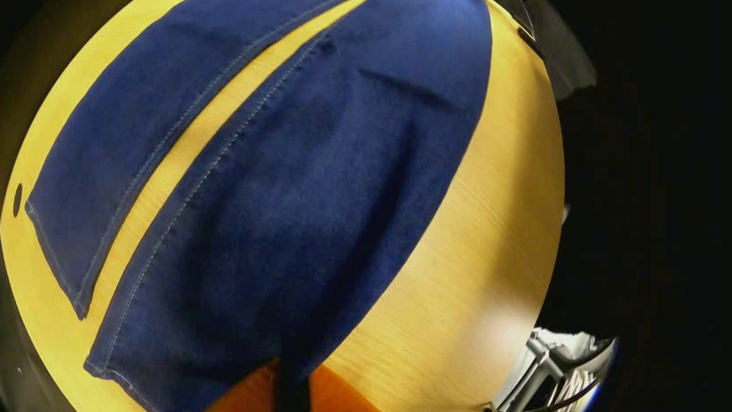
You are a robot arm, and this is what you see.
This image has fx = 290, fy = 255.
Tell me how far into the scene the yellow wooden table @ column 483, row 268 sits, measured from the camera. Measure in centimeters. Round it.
Approximately 17 centimeters
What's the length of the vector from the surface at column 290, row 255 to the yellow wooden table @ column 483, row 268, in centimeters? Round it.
Approximately 12 centimeters
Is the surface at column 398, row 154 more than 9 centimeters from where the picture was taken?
Yes
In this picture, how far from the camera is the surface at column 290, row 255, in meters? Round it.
Approximately 0.15 meters
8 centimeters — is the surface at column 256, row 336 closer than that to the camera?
No
